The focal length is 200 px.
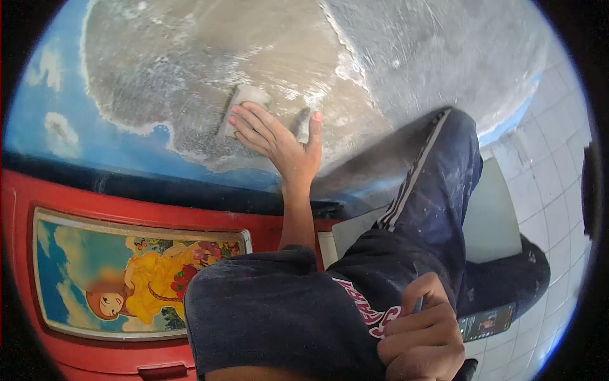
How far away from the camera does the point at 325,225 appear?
0.772 metres

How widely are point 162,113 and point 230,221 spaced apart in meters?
0.317

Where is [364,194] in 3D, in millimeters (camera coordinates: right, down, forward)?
(309, 14, 893)

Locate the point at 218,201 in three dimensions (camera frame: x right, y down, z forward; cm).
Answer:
(-24.3, 2.9, 54.9)

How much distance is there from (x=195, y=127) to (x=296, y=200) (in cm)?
21.5

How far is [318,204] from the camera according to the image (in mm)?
825

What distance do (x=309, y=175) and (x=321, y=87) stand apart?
0.467 ft

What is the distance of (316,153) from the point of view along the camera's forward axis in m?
0.304

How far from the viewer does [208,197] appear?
1.724 ft

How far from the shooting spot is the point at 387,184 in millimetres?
835

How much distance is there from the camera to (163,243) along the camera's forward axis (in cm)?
30.8

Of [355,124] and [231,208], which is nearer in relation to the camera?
[355,124]

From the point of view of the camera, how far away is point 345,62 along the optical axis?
0.707 ft

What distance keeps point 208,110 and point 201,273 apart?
225 millimetres

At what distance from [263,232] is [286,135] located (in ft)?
0.919

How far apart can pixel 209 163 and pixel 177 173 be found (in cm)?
8.6

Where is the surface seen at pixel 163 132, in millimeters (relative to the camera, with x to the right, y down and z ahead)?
(-225, -99, 254)

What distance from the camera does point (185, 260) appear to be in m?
0.333

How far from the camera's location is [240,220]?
48.7cm
